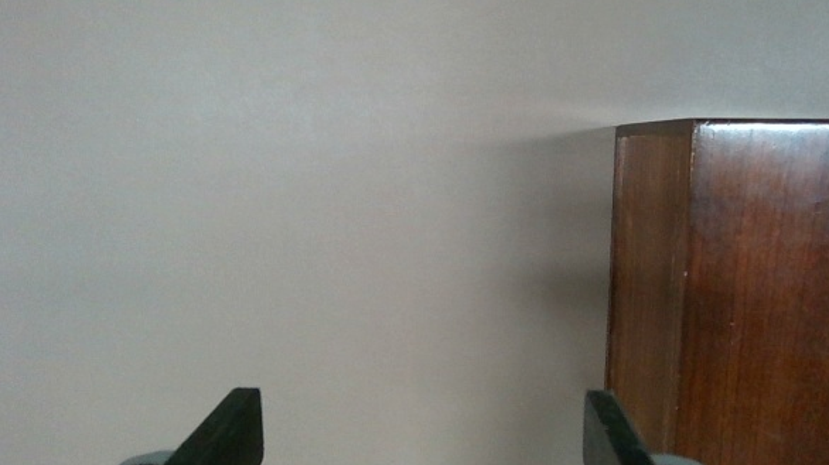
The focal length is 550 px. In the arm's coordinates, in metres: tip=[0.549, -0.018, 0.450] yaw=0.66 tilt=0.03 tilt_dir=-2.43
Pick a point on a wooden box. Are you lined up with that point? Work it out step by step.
Wooden box: pixel (756, 361)
Where the gripper would land: (459, 231)
Error right in the picture ~ 0.228 m
Error up in the picture ~ -0.075 m
Picture right, in the arm's axes = (cos(yaw), sin(yaw)) = (cos(0.66), sin(0.66)) = (0.790, 0.613)
Picture up, in the arm's axes = (-sin(yaw), cos(yaw)) = (-0.613, 0.790)
Move = error right * picture right + error up * picture up = 0.228 * (0.790, 0.613) + (-0.075) * (-0.613, 0.790) = (0.226, 0.081) m
New position = tip + move = (0.549, -0.018) + (0.226, 0.081) = (0.775, 0.063) m
Length of the move = sqrt(0.226**2 + 0.081**2) = 0.240 m
Lined up (within 0.02 m)? 0.240 >= 0.02, so no
